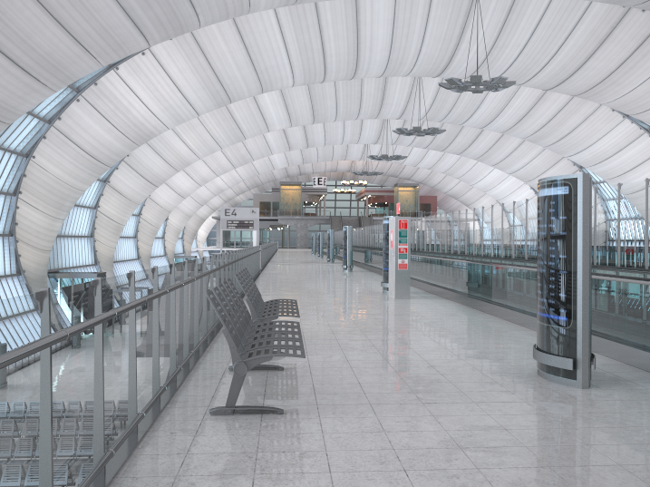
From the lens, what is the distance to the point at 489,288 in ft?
47.4

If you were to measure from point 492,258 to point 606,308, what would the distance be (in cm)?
983

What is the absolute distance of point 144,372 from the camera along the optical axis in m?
6.02

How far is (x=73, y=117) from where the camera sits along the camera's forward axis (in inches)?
1724

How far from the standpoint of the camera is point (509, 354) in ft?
29.7

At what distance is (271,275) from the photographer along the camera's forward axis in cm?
2948

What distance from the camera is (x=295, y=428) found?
551 cm

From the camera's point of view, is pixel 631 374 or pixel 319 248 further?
pixel 319 248

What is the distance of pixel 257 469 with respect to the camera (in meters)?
4.54

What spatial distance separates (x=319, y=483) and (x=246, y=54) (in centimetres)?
4209

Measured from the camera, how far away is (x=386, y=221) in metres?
19.5

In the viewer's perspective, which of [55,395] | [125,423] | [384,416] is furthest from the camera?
[384,416]

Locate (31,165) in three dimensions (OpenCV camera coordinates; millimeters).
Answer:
(-15875, -4233, 44535)

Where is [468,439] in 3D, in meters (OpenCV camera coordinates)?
(0.93, 1.27, 5.17)

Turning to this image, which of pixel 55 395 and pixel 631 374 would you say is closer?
pixel 55 395

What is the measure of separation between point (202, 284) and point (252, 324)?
7.14 ft

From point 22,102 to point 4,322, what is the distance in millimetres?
29895

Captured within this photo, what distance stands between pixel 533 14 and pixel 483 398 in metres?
40.4

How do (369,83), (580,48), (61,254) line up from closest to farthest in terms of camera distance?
(580,48) < (61,254) < (369,83)

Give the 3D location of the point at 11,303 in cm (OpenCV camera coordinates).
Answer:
(-117, 22, 309)

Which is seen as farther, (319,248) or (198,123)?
(198,123)

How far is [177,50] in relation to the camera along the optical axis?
4269cm

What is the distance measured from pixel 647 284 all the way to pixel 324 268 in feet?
93.4
